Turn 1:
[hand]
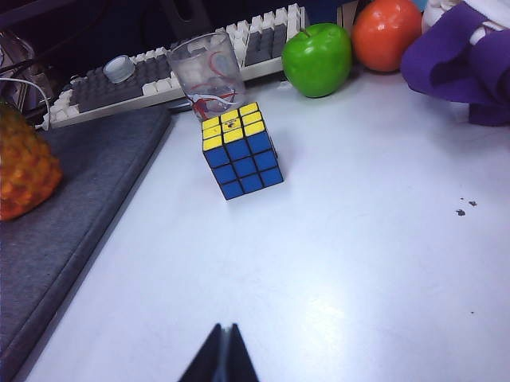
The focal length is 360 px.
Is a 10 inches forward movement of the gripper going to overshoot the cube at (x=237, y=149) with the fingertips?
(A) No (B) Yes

B

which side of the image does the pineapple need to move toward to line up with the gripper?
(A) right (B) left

A

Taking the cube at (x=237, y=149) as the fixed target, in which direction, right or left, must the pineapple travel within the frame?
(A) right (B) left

A

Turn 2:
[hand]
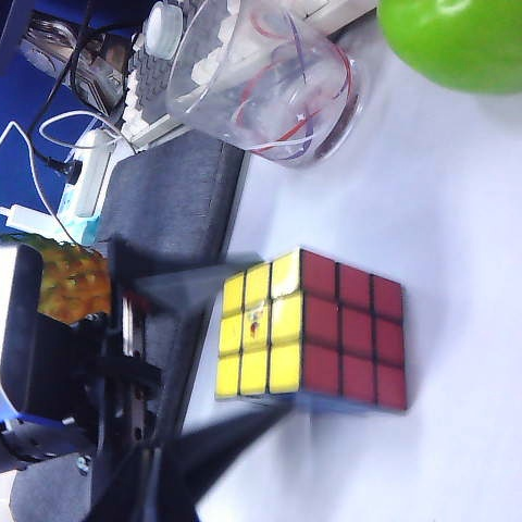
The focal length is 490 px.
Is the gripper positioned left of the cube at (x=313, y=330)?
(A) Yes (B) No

A

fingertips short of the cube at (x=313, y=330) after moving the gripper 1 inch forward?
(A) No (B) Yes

B

